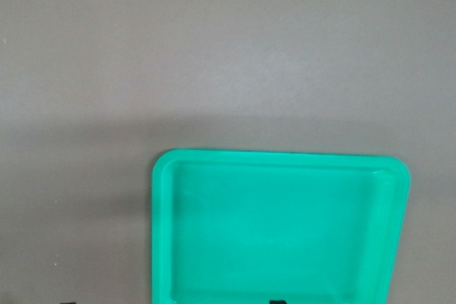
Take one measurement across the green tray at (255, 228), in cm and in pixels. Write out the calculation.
Real size ≈ 33.0 cm
Edges: (152, 237), (396, 246)
Apparent size = √((396 − 152)² + (246 − 237)²) = 244 px
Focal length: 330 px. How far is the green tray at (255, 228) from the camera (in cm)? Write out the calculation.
Distance from the camera = focal length × real size ÷ apparent size = 330 × 33.0 ÷ 244 = 44.6 cm
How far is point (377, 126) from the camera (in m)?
0.422
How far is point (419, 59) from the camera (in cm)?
40.1
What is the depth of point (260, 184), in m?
0.444
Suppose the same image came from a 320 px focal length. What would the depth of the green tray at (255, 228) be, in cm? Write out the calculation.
Distance from the camera = focal length × real size ÷ apparent size = 320 × 33.0 ÷ 244 = 43.3 cm
